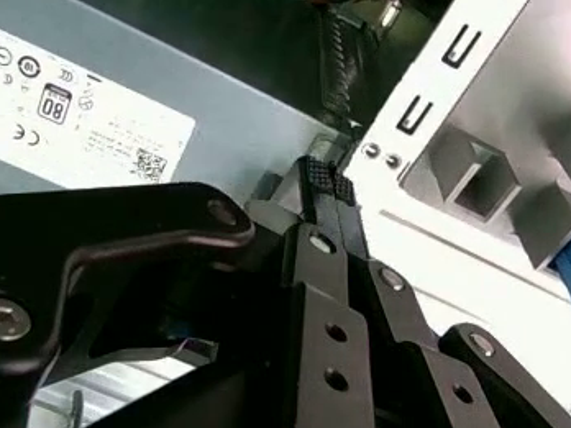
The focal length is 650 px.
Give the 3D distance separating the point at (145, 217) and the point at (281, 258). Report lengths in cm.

3 cm.

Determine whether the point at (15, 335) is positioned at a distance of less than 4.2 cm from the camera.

No.

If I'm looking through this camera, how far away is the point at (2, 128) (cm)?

21 cm.

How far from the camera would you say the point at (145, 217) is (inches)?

4 in.

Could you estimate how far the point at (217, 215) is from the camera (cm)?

11 cm.

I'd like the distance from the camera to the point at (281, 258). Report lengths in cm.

12 cm.

